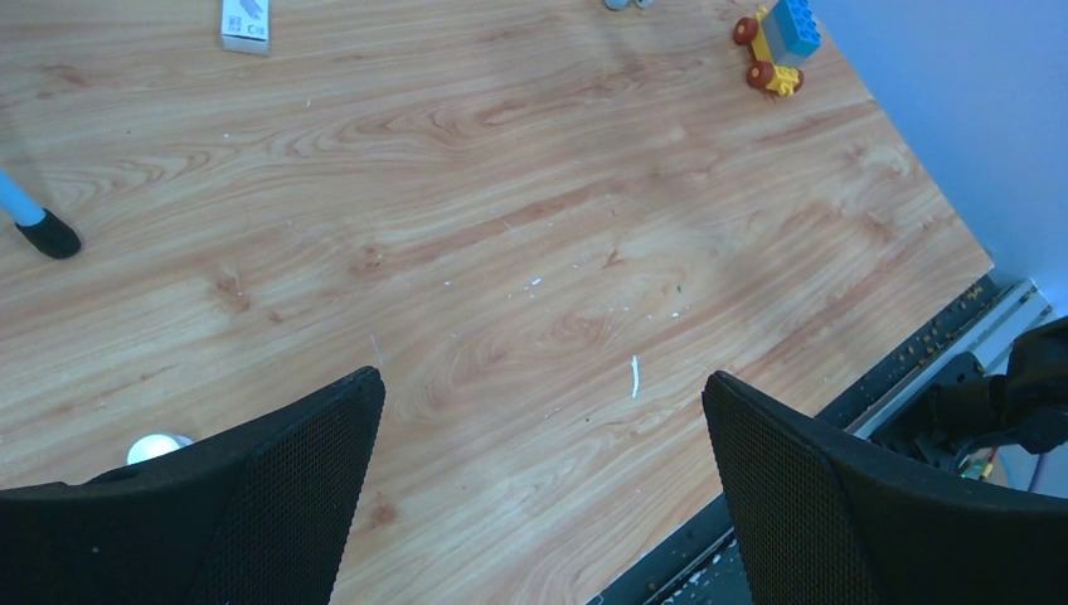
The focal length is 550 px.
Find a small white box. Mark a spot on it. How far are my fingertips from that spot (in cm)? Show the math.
Where the fingertips would meet: pixel (541, 376), depth ≈ 14.9 cm
Small white box: pixel (234, 28), depth ≈ 39.3 cm
Ahead = object depth - fingertip depth = 39.3 - 14.9 = 24.4 cm
Right of the fingertips ≈ -22.5 cm
Down from the fingertips ≈ -22.3 cm
Total distance = sqrt(ahead^2 + right^2 + down^2) = sqrt(24.4^2 + (-22.5)^2 + (-22.3)^2) = 40.0 cm
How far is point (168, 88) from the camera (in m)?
0.373
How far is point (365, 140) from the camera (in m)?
0.415
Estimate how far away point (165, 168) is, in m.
0.354
